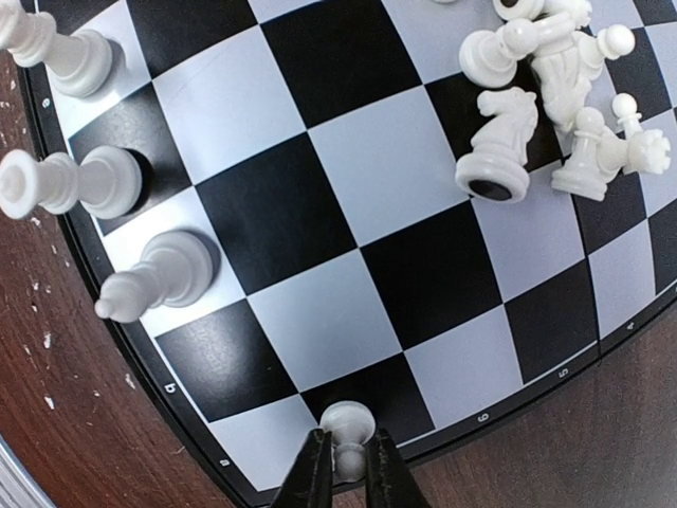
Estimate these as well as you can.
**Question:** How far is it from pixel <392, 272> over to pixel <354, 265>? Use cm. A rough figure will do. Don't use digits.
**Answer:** one centimetre

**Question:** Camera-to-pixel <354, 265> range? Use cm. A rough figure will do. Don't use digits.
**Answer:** nine centimetres

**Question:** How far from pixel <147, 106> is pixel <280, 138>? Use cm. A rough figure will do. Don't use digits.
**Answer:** four centimetres

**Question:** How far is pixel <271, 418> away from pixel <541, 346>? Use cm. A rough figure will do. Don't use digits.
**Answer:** nine centimetres

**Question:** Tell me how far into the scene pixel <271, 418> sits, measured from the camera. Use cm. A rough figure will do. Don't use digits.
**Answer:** ten centimetres

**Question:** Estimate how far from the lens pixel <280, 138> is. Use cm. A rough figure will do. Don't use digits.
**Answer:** eight centimetres

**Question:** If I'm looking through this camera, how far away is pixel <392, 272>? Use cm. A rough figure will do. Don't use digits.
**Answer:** nine centimetres

